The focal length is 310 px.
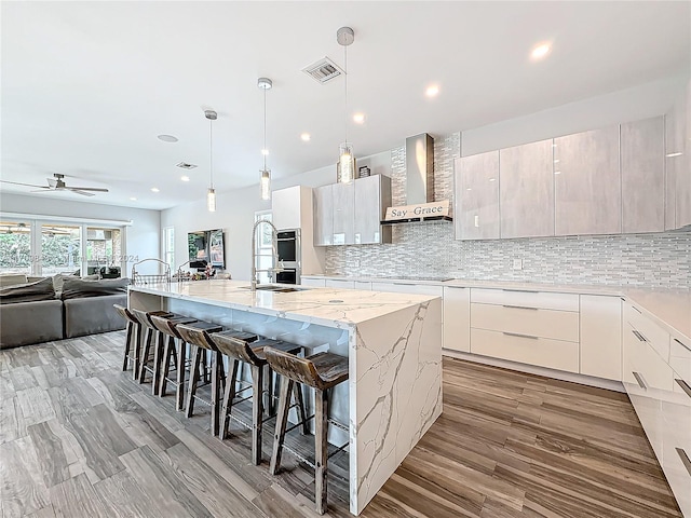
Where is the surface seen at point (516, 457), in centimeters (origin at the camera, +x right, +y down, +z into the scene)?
(102, 118, 182)

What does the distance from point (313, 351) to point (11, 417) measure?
240 centimetres

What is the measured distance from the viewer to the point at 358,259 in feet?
16.2

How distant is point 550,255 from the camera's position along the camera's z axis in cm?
333

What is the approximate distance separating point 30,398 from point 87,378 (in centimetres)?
45

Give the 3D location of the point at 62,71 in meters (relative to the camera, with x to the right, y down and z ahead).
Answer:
(-2.35, -1.55, 2.54)

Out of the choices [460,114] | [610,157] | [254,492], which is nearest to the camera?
[254,492]

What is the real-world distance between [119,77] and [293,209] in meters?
2.76

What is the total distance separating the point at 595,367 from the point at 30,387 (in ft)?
16.6

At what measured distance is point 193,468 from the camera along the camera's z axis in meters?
1.74

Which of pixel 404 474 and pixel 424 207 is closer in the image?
pixel 404 474

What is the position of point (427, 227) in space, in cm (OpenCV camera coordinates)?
(112, -44, 421)

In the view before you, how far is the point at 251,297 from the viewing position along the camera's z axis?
7.52 feet

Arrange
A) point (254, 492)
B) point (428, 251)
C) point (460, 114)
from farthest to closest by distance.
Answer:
point (428, 251) → point (460, 114) → point (254, 492)

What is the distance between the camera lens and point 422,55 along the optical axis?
7.77ft

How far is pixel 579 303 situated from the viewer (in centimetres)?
268

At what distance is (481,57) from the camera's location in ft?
7.88

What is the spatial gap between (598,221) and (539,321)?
3.46 ft

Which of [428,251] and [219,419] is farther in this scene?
[428,251]

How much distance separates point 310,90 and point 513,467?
3239 mm

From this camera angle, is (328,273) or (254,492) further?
(328,273)

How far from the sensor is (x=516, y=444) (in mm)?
1943

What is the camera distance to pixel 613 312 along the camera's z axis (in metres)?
2.54
